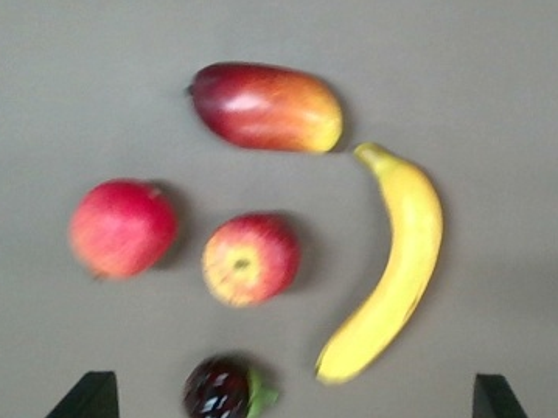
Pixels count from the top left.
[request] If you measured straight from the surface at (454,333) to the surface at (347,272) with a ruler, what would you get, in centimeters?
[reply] About 9.9 centimeters.
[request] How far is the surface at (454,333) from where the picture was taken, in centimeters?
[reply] Around 47.9 centimeters.
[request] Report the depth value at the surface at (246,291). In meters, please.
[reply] I'd say 0.454 meters.
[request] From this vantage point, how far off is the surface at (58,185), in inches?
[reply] Somewhere near 22.0 inches.
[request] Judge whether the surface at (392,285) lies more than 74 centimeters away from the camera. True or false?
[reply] false
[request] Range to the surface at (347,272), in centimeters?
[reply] Roughly 49.7 centimeters from the viewpoint.
